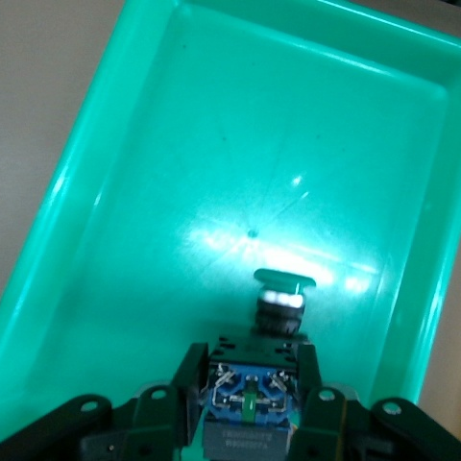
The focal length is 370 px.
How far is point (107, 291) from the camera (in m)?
0.241
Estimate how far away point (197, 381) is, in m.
0.139
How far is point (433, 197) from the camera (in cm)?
25.6
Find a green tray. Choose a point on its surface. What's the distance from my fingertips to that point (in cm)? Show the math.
Where the fingertips would meet: pixel (254, 367), depth ≈ 16.4 cm
Green tray: pixel (301, 136), depth ≈ 26.3 cm
Forward = object depth - fingertip depth = 26.3 - 16.4 = 9.9 cm
Right of the fingertips ≈ 2.6 cm
Down from the fingertips ≈ -12.7 cm
Distance = √(forward² + right² + down²) = √(9.9² + 2.6² + (-12.7)²) = 16.3 cm
